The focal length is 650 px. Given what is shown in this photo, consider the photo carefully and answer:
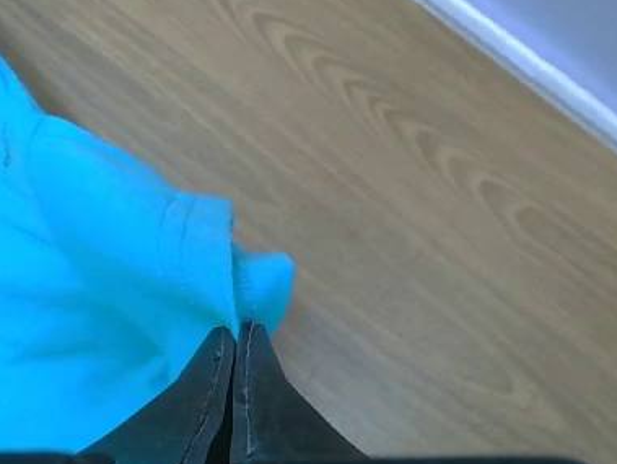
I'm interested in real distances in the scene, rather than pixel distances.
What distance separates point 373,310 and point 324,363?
0.118ft

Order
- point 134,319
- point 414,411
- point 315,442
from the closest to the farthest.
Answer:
1. point 315,442
2. point 134,319
3. point 414,411

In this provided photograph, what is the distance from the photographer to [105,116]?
330mm

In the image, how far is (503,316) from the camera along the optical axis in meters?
0.33

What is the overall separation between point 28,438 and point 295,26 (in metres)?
0.25

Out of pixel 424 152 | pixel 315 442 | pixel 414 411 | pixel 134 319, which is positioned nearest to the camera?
pixel 315 442

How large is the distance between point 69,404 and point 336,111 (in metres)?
0.20

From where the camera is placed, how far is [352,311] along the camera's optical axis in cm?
32.0

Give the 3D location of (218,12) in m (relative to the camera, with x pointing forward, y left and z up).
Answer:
(0.347, 0.048, 0.118)

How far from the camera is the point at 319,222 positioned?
328 mm

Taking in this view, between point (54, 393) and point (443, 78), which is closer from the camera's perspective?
point (54, 393)

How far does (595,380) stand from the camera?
1.063 ft

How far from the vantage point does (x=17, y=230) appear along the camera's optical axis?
298 millimetres

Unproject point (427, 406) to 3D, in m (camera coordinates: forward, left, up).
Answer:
(0.314, -0.057, -0.085)

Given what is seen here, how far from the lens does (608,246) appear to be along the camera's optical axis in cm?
33.9

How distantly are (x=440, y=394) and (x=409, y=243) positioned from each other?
7.6 centimetres

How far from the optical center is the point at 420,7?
35.8 cm

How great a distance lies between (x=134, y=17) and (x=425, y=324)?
22.2 cm

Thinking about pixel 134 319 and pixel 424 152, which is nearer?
pixel 134 319

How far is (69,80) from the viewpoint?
333 mm

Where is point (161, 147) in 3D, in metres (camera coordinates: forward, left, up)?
(0.329, 0.076, 0.044)

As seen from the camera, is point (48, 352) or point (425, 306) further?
point (425, 306)

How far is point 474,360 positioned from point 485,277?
0.138 feet
